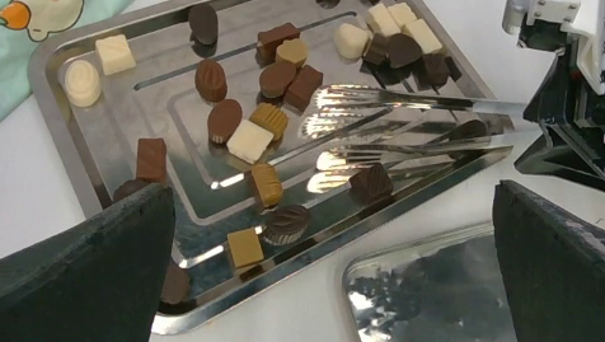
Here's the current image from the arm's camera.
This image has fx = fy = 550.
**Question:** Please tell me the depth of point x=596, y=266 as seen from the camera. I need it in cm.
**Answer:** 8.7 centimeters.

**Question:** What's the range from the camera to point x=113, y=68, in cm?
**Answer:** Approximately 44.5 centimeters.

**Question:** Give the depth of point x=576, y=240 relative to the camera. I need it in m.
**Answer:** Roughly 0.097 meters from the viewpoint.

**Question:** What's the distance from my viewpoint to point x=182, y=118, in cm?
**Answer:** Maybe 44.1 centimeters.

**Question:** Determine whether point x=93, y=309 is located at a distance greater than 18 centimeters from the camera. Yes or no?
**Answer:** No.

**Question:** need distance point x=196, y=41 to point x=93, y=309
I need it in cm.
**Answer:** That's roughly 39.5 centimeters.

